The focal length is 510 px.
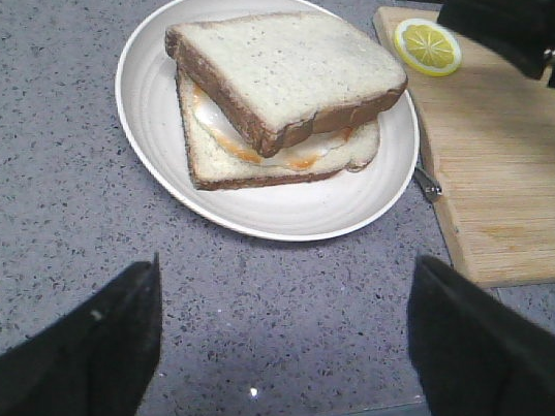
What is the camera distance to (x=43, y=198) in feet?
0.906

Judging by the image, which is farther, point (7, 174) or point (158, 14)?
point (158, 14)

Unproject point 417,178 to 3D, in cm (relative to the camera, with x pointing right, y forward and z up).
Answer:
(9.6, 34.8, 2.1)

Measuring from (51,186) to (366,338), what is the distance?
0.633ft

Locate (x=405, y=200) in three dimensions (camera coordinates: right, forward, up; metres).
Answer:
(0.087, 0.343, 0.005)

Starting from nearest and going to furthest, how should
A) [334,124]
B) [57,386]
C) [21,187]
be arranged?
[57,386]
[21,187]
[334,124]

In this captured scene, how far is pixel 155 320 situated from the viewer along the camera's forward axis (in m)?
0.106

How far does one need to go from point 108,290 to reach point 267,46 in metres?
0.244

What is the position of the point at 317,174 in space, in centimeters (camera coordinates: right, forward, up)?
(2.5, 31.3, 2.1)

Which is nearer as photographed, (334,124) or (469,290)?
(469,290)

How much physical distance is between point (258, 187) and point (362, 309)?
0.094 meters

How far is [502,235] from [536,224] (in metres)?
0.033

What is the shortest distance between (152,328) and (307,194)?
22.3 centimetres

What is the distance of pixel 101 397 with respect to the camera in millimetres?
86

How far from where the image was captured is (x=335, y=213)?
314 mm

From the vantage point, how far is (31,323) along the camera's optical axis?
9.74 inches

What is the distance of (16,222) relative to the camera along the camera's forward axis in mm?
267

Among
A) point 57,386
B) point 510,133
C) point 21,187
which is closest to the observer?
point 57,386

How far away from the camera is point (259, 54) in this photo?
0.986 ft

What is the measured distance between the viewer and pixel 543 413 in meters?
0.070

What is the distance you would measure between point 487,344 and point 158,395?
0.200 meters

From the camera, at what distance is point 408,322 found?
113mm

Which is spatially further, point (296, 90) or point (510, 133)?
point (510, 133)
